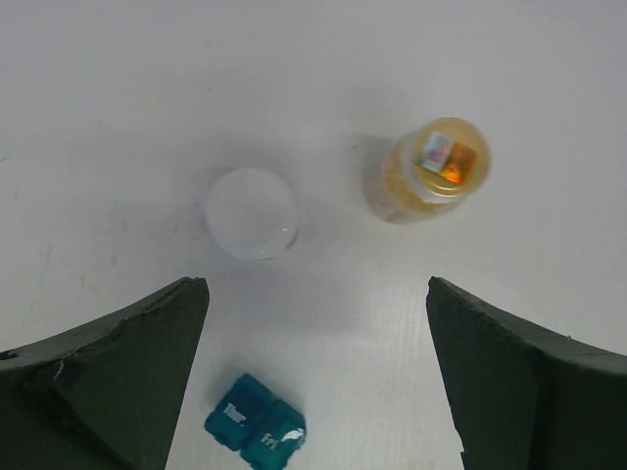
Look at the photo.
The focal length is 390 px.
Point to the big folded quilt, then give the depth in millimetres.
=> I'd need a view that shows the big folded quilt, and this one doesn't.
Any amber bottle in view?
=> Yep
